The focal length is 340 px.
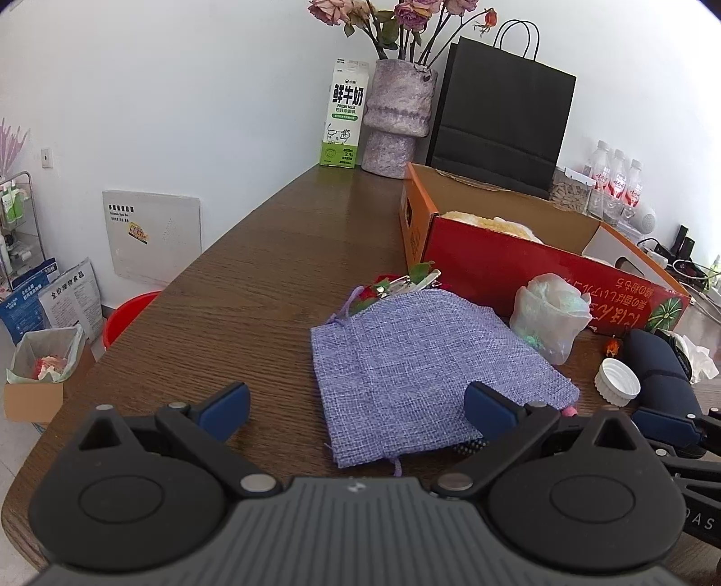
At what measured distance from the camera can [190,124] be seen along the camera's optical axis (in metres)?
0.724

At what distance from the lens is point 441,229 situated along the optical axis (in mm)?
227

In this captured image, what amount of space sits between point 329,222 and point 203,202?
0.634m

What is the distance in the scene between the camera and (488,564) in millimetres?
37

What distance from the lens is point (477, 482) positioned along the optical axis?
2.34 inches

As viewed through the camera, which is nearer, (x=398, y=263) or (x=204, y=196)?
(x=398, y=263)

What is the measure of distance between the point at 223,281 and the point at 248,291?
0.026m

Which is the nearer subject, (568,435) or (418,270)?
(568,435)

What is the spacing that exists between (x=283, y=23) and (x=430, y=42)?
1.197 ft

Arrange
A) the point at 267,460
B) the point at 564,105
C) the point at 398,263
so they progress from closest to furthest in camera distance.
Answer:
the point at 267,460 → the point at 398,263 → the point at 564,105

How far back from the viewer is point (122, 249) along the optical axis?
957 mm

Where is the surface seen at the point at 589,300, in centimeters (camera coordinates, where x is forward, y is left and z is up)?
(19.7, -16.3, 0.0)

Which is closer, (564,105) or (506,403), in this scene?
(506,403)

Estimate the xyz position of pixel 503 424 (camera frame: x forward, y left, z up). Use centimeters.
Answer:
(10.3, -5.0, -4.3)

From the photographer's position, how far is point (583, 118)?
0.580 metres

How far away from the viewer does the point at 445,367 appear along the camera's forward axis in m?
0.166

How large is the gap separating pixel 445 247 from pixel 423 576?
8.63 inches

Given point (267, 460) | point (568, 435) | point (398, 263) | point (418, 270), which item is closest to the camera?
point (568, 435)

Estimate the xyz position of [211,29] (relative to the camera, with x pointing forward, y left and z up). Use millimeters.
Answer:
(578, 368, 686)

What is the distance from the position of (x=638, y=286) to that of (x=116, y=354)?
419 mm

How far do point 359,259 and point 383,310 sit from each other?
0.436ft

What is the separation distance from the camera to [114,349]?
6.67 inches

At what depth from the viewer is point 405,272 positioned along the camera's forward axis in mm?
310
